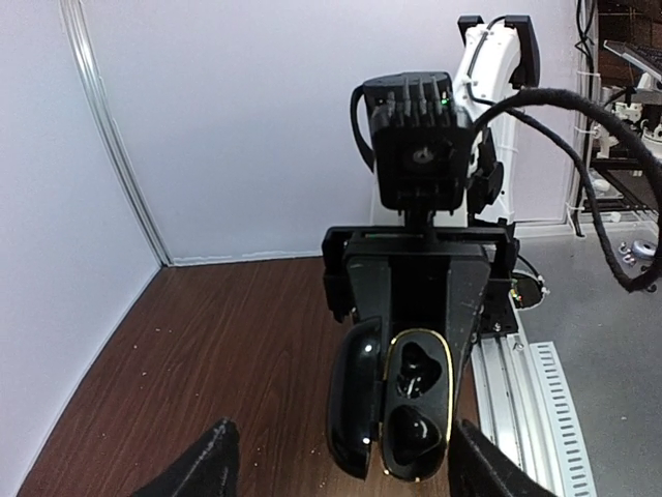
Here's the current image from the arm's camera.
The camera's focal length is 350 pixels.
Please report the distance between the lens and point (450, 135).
108 millimetres

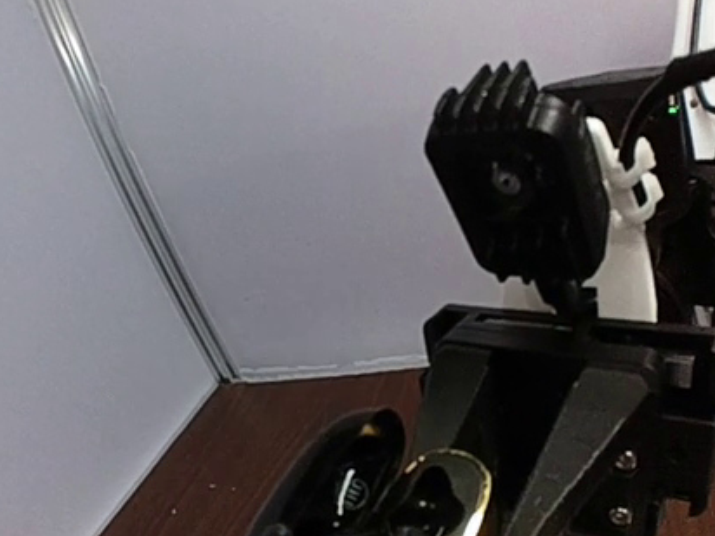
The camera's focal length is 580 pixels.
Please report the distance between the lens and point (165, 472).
736 millimetres

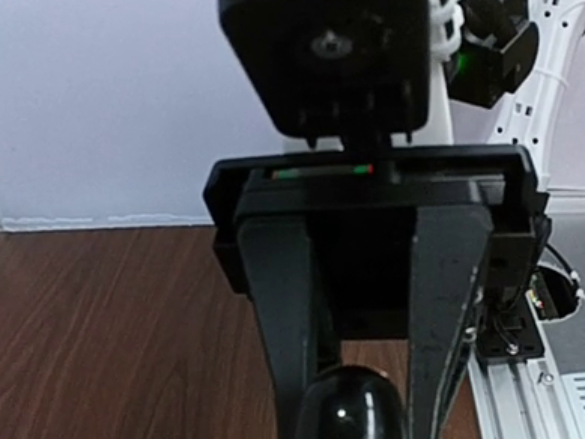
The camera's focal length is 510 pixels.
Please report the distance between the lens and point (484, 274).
124 millimetres

